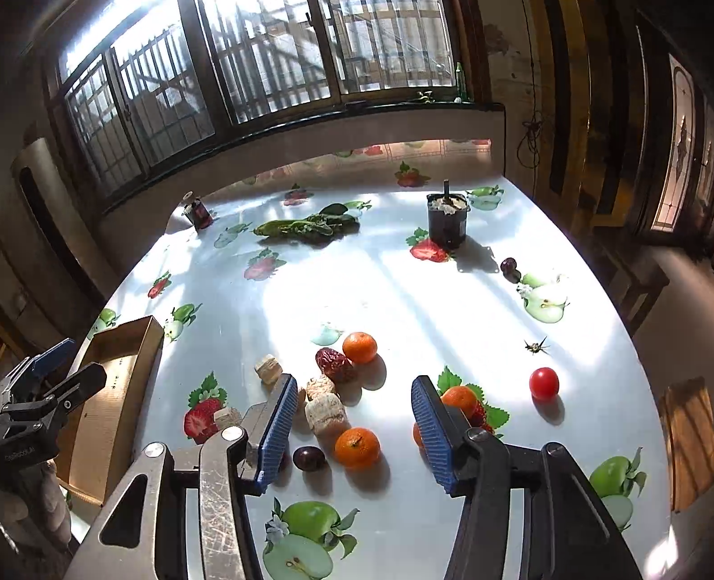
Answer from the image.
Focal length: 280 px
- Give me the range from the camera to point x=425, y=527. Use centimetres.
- Approximately 14.6 centimetres
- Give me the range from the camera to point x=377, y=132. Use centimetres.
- Approximately 108.2 centimetres
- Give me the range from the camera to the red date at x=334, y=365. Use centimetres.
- Approximately 24.6 centimetres
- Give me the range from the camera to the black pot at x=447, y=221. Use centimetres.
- Approximately 35.9 centimetres
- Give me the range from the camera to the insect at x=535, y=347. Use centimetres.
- Approximately 23.7 centimetres
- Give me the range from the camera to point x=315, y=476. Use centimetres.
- Approximately 19.2 centimetres
